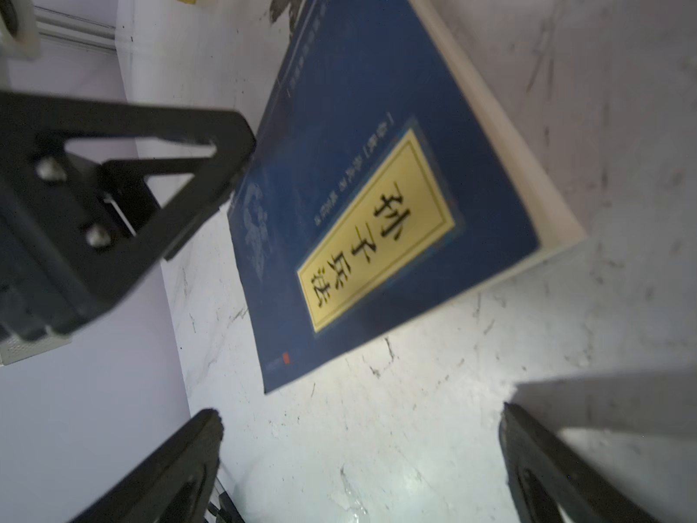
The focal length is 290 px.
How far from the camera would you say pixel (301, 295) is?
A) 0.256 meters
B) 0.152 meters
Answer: B)
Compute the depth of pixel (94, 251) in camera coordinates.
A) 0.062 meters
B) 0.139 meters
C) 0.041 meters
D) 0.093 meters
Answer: D)
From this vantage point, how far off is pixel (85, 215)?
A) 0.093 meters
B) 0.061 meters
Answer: A)
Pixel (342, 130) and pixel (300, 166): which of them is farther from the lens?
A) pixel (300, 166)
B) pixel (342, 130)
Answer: A)
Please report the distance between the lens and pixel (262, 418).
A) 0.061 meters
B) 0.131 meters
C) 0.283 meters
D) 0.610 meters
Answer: C)
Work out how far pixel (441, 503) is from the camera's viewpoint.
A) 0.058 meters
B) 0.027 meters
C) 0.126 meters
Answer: C)
